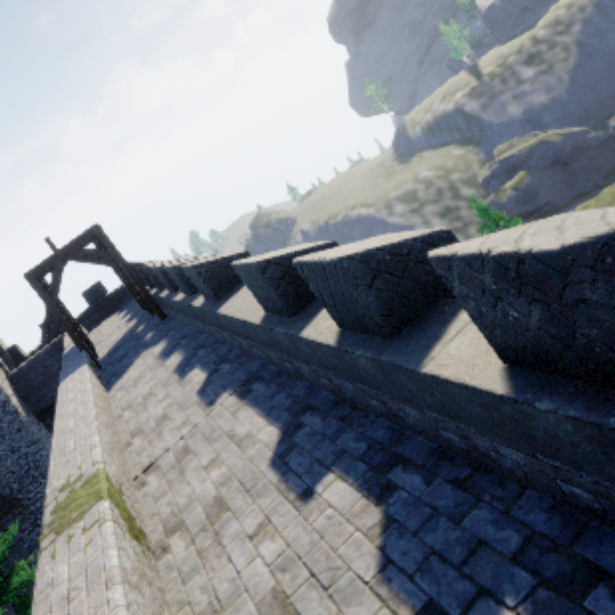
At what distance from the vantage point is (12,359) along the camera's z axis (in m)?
37.2

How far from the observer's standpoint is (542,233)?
4.16 metres

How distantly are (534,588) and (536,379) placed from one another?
4.47 ft

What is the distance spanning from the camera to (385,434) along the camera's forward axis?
295 inches

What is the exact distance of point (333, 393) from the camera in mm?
9118

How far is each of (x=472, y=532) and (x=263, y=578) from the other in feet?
7.43

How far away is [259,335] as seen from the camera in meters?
10.8

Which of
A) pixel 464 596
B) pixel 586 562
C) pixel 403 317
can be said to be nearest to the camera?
pixel 586 562

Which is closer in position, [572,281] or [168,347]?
[572,281]

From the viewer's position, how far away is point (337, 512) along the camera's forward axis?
6.90 meters

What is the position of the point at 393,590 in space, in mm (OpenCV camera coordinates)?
(617, 2108, 5595)

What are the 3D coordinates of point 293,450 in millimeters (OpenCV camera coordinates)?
(-229, 1709, 8565)

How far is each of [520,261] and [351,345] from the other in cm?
343

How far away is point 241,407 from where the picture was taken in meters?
11.1

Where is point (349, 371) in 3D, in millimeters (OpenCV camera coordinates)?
(431, 650, 7586)

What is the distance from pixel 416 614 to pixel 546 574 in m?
1.00

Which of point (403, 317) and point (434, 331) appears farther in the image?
point (403, 317)

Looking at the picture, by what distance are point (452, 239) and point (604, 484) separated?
9.63ft

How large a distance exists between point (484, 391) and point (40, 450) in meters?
31.2

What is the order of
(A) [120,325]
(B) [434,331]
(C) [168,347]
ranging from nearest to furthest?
(B) [434,331] → (C) [168,347] → (A) [120,325]

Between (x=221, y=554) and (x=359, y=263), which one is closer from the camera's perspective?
(x=359, y=263)

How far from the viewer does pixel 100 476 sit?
893 centimetres

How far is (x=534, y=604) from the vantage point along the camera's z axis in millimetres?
4724
